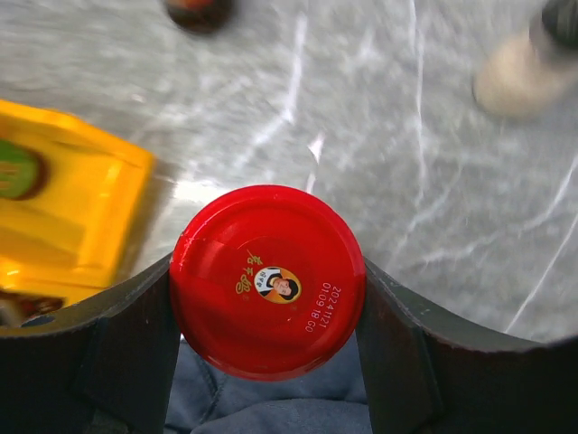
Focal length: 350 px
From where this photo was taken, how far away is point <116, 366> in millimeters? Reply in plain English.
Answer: Estimated at 81 mm.
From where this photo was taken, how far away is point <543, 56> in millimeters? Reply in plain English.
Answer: Estimated at 217 mm.
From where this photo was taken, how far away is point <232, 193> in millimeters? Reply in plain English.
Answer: Estimated at 118 mm.
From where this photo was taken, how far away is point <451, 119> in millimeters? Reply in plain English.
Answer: Estimated at 298 mm.
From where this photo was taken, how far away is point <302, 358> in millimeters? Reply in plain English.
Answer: Estimated at 115 mm.
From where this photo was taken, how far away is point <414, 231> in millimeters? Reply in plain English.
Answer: Estimated at 293 mm.
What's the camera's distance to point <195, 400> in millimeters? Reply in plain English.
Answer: It's 287 mm away.
